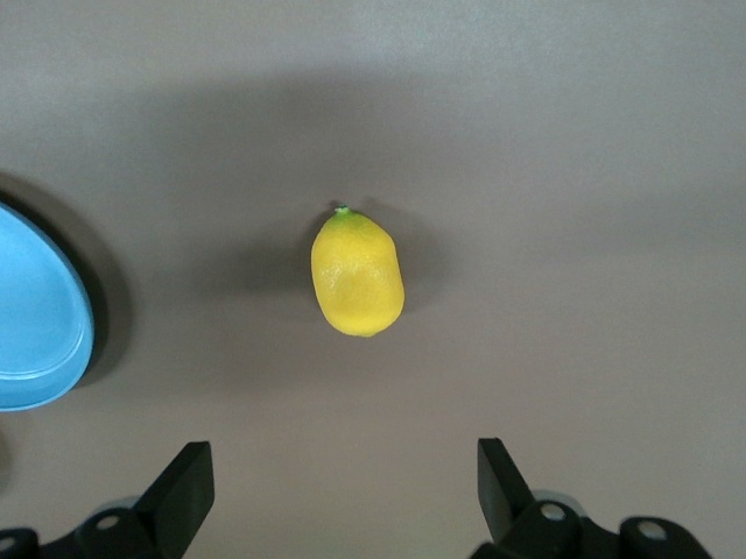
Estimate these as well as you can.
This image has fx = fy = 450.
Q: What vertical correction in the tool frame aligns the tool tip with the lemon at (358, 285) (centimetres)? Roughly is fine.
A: Shift 4 centimetres up.
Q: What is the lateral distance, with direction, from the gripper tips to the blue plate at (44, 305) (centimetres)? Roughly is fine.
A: Roughly 25 centimetres to the left.
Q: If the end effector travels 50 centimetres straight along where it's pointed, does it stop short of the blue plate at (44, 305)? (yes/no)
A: no
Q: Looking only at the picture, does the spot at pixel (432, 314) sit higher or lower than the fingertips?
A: In the picture, the spot at pixel (432, 314) appears higher than the fingertips.
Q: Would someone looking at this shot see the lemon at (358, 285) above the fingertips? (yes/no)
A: Yes.
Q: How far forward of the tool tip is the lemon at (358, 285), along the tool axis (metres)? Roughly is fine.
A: Approximately 0.13 metres.
